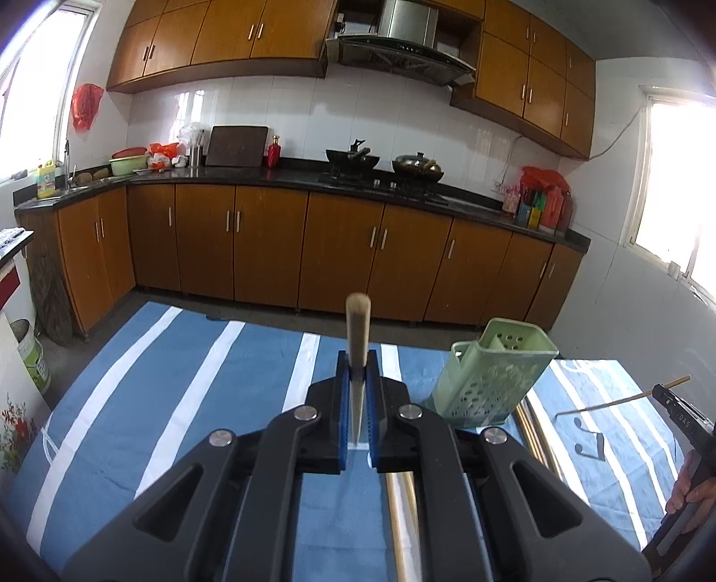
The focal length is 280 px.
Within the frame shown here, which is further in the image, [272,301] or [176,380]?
[272,301]

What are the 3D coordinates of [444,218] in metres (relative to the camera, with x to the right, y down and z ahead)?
(0.466, -0.393, 1.379)

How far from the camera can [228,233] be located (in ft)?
4.366

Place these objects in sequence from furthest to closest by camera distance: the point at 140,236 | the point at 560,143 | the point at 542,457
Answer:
the point at 560,143 > the point at 140,236 > the point at 542,457

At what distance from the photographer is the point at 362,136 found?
64.95 inches

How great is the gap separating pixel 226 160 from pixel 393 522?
1.998 metres

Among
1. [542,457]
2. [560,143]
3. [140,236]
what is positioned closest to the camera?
[542,457]

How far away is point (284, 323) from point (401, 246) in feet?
2.542

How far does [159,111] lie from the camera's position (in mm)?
1364

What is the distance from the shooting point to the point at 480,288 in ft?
5.226

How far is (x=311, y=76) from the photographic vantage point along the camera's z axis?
1.404 metres

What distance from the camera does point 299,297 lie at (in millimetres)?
1546

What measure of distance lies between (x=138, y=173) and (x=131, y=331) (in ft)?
5.467

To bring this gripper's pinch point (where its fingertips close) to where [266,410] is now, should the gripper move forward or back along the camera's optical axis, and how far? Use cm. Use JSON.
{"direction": "forward", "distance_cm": 17.5}

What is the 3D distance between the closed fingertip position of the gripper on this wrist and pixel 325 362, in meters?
0.288

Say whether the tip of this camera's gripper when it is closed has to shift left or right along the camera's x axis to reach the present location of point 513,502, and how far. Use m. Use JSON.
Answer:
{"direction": "right", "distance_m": 0.034}

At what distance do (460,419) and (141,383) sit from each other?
0.436 meters

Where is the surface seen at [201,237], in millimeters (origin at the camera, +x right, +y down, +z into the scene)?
(-859, -303, 1322)

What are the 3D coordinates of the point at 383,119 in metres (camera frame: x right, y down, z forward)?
(0.178, -1.171, 1.598)

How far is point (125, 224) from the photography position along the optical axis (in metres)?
1.197

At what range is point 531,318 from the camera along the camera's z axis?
173.0 centimetres

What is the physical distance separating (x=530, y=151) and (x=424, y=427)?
8.051 ft

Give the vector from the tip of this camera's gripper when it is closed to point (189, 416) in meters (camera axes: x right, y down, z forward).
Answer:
(-0.202, 0.115, 0.133)

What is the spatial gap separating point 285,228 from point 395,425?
1379 mm

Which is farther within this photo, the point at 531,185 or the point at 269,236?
the point at 531,185

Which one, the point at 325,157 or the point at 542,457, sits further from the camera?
the point at 325,157

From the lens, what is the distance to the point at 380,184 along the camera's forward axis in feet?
4.819
